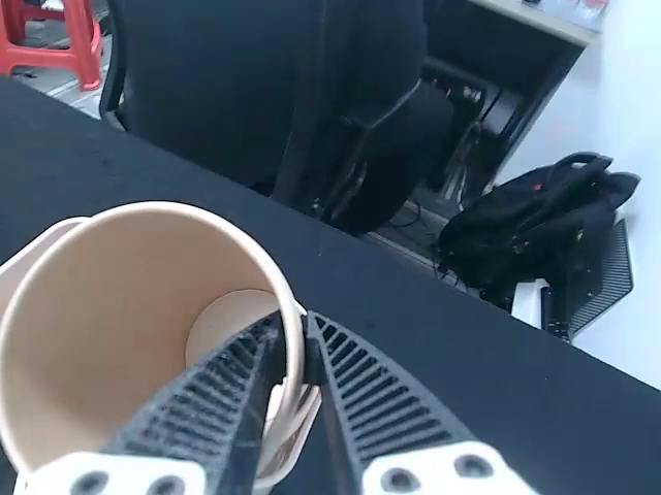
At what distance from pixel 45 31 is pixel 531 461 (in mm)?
1818

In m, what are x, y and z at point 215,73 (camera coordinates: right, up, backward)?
(-0.144, 0.222, -0.623)

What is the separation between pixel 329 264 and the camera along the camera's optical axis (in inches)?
16.88

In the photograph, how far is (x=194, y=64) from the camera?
24.47 inches

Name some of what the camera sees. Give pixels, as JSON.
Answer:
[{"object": "paper cup", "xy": [125, 310]}]

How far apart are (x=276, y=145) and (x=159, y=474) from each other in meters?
0.64

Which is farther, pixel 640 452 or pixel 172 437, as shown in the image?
pixel 640 452

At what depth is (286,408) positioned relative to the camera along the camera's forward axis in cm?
11.9

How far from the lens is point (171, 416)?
0.287 ft

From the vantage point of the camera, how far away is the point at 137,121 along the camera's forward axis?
0.72 metres

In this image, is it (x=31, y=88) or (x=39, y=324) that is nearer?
(x=39, y=324)

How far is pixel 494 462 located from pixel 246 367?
0.05 metres

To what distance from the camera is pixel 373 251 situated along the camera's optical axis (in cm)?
44.9

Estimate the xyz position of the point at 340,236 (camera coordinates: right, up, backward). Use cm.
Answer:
(1.5, 0.4, -45.1)

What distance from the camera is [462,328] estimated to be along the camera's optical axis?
0.42 metres

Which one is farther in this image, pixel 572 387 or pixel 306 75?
pixel 306 75

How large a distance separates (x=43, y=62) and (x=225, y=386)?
161.8cm

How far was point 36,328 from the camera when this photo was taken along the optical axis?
0.466 feet
